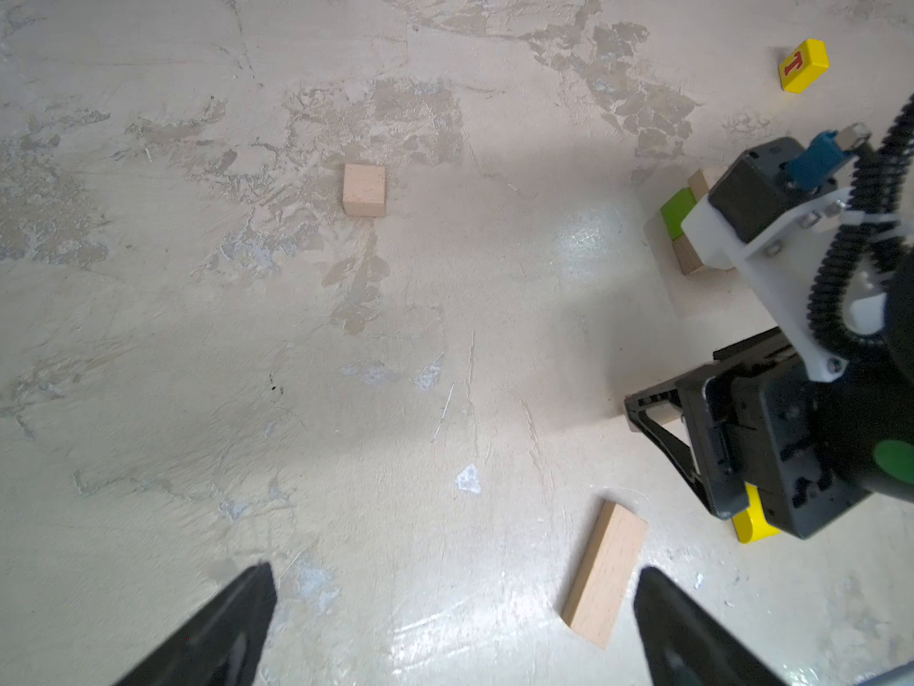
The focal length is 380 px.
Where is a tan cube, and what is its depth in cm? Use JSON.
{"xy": [364, 190], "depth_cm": 27.8}
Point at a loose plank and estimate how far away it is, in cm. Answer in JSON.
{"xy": [604, 582], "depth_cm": 23.8}
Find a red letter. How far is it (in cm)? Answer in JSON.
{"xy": [798, 64], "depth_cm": 36.8}
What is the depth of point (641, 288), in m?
0.308
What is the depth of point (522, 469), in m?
0.263
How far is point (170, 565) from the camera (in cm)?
22.5
